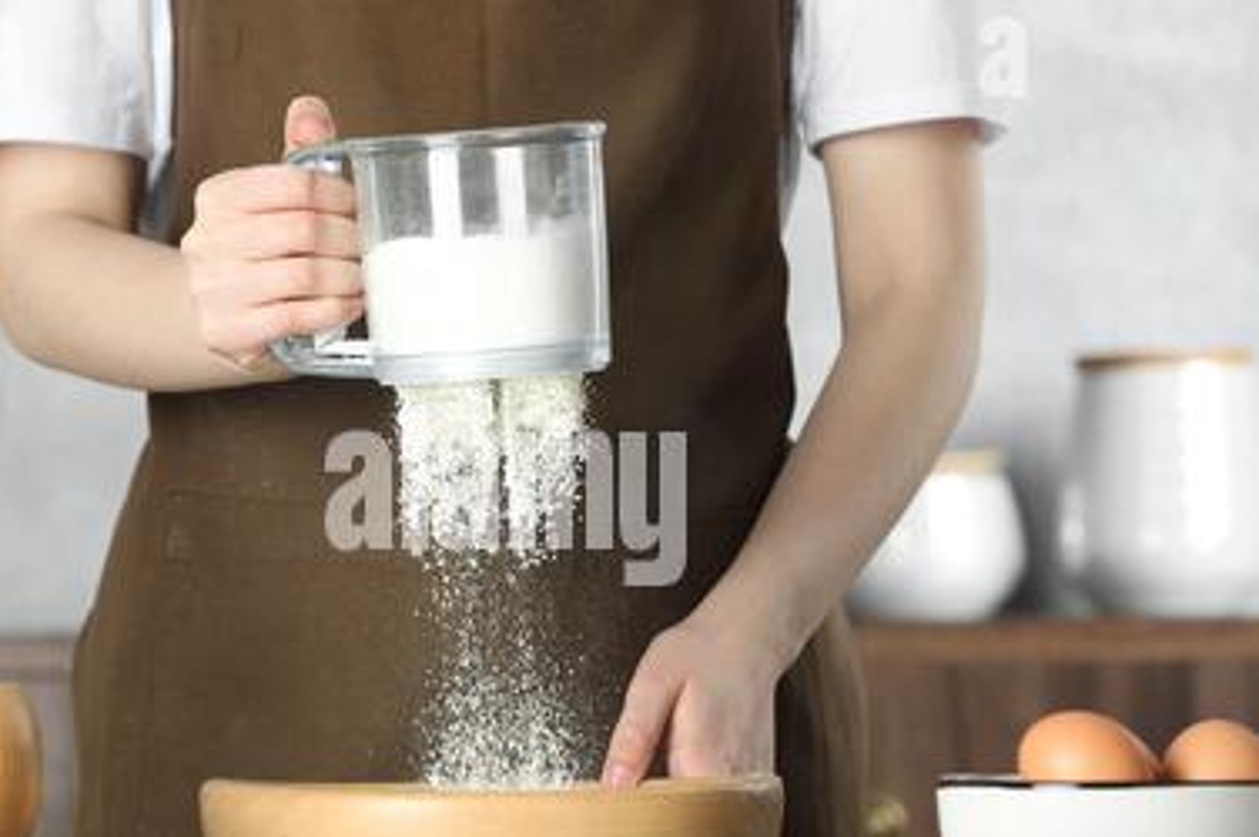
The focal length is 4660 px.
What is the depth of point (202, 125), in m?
2.433
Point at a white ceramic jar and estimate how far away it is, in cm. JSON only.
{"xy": [949, 547], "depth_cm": 331.9}
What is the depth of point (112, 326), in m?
2.314
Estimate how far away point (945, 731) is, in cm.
324.7
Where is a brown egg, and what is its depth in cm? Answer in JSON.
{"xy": [1083, 748], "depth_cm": 189.6}
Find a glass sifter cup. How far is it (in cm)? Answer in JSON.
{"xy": [470, 256], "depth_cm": 194.5}
